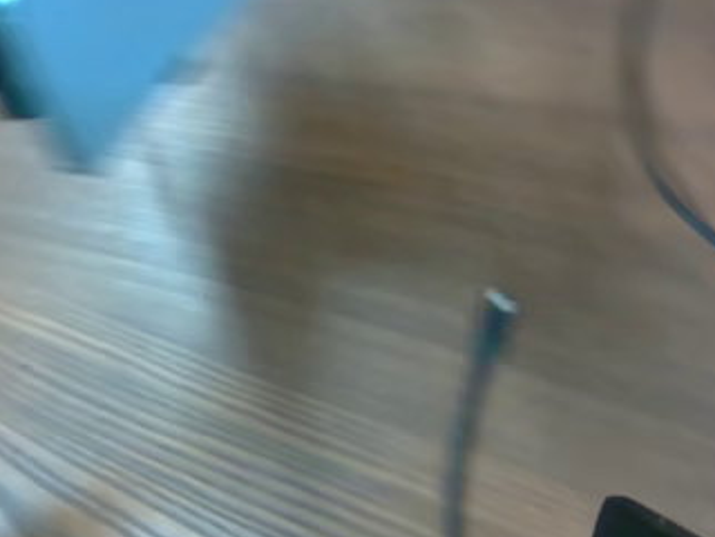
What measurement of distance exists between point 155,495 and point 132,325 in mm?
103

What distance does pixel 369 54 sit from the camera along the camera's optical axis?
0.433 m

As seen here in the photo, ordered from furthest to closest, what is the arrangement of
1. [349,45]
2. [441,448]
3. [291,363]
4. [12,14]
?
[349,45], [291,363], [441,448], [12,14]

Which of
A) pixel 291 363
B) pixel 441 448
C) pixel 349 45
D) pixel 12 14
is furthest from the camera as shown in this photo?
pixel 349 45

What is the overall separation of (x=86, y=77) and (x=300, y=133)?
0.767 feet

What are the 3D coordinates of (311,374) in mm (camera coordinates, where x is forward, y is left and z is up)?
(402, 26, -59)

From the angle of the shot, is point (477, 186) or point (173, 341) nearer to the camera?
point (477, 186)

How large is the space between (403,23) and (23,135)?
27.8cm

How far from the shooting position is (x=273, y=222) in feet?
1.400

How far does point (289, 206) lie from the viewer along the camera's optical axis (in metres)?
0.427

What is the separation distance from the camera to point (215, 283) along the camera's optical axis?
1.407 feet

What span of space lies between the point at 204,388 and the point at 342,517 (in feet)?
0.352

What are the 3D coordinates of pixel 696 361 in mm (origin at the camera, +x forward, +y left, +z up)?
(356, -151, -42)

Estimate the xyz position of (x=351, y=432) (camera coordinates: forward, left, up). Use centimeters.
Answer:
(39.0, 0.4, -8.7)

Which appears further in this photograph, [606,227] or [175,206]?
[175,206]

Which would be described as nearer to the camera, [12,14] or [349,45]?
[12,14]

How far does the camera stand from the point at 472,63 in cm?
41.4

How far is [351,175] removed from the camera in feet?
1.378

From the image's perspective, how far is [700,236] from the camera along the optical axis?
0.367 meters

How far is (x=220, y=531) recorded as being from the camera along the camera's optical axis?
39.9cm

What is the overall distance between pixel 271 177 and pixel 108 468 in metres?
0.203

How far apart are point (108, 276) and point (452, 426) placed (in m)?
0.232

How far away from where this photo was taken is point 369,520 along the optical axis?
0.379 m
